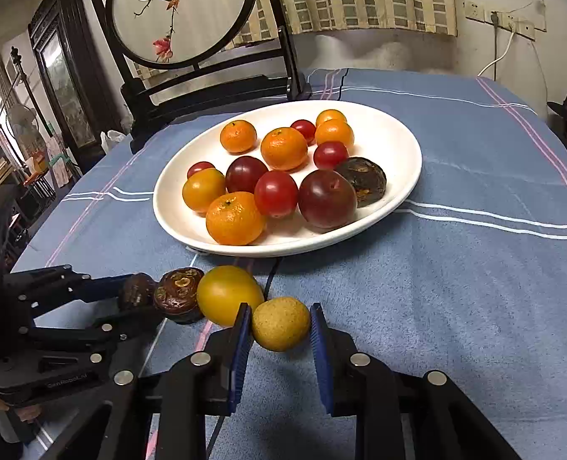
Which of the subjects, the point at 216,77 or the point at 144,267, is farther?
the point at 216,77

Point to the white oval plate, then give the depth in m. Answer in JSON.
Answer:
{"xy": [405, 145], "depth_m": 0.211}

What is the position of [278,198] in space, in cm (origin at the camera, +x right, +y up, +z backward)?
(-0.3, 2.0, -16.2)

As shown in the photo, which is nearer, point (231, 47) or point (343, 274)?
point (343, 274)

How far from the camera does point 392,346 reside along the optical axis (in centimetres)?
12.4

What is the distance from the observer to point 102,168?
440 mm

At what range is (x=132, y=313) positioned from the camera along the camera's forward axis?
5.78 inches

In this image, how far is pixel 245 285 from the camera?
5.67 inches

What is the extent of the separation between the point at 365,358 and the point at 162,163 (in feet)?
1.278

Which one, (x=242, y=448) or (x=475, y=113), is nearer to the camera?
(x=242, y=448)

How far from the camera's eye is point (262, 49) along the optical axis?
857 millimetres

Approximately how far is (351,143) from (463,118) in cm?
21.6

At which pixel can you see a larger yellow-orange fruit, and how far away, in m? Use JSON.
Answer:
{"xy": [229, 294], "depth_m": 0.137}

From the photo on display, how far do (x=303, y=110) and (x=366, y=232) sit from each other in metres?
0.207

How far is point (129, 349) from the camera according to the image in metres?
0.155

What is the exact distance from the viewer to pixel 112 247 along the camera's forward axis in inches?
9.56

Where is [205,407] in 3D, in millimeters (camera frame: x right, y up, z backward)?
(-22, -50, -59)

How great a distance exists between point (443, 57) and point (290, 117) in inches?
35.69

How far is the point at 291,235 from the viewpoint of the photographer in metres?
0.191
